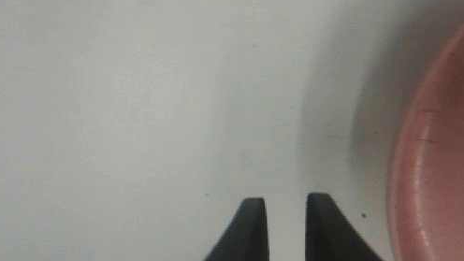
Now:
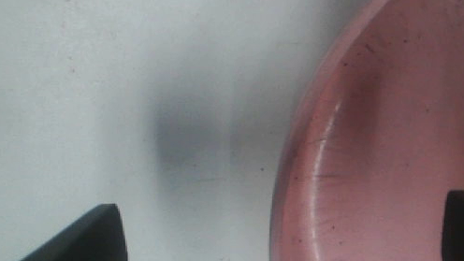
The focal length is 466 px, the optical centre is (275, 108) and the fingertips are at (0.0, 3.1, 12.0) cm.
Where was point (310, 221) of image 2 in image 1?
[415, 176]
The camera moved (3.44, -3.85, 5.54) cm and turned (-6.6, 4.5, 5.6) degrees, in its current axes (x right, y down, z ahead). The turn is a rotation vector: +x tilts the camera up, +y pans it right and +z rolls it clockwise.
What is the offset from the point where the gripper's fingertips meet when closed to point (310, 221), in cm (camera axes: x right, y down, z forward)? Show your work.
In image 1: (415, 176)
Lens distortion: small
With the camera's turn undone = (415, 176) rotated by (6.6, -4.5, -5.6) degrees = (378, 109)
Disparity in y = 109 - 221 = -112 px
Pixels from centre = 109 - 108 = 1 px
Depth = (focal length · move down - pixels from centre · move ahead) / disparity = (466 · (-3.85) - 1 · 5.54) / (-112) = (-1794.1 - 5.54) / (-112) = -1799.64 / (-112) = 16.1 cm
Right of the camera = (x - centre x) · depth / focal length = (310 - 275) · 16.1 / 466 = 1.2 cm
Down from the camera = (y - centre y) · depth / focal length = (221 - 108) · 16.1 / 466 = 3.9 cm
Offset = (right, down, depth) - fingertips = (1.2, 3.9, 16.1) - (0.0, 3.1, 12.0) = (1.2, 0.8, 4.1) cm
Between the fingers? no
